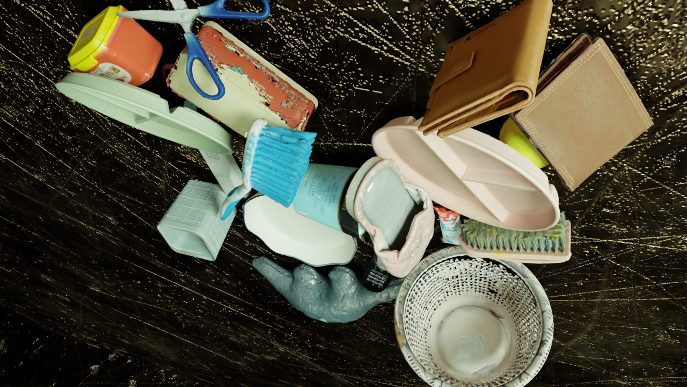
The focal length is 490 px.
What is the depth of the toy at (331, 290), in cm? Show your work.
Edges: (252, 265), (402, 281)
True size ≈ 30.4 cm
Size in pixels = √((402 − 252)² + (281 − 265)²) = 151 px
Distance from the camera = focal length × true size ÷ size in pixels = 490 × 30.4 ÷ 151 = 98.6 cm
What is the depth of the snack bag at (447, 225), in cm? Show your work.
Edges: (445, 208), (455, 245)
True size ≈ 5.7 cm
Size in pixels = √((455 − 445)² + (245 − 208)²) = 38 px
Distance from the camera = focal length × true size ÷ size in pixels = 490 × 5.7 ÷ 38 = 73.5 cm
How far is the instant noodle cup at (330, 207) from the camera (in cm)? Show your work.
Edges: (352, 167), (352, 237)
True size ≈ 9.9 cm
Size in pixels = 237 − 167 = 70 px
Distance from the camera = focal length × true size ÷ size in pixels = 490 × 9.9 ÷ 70 = 69.3 cm
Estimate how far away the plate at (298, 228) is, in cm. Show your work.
Edges: (243, 205), (351, 260)
True size ≈ 20.8 cm
Size in pixels = √((351 − 243)² + (260 − 205)²) = 121 px
Distance from the camera = focal length × true size ÷ size in pixels = 490 × 20.8 ÷ 121 = 84.2 cm
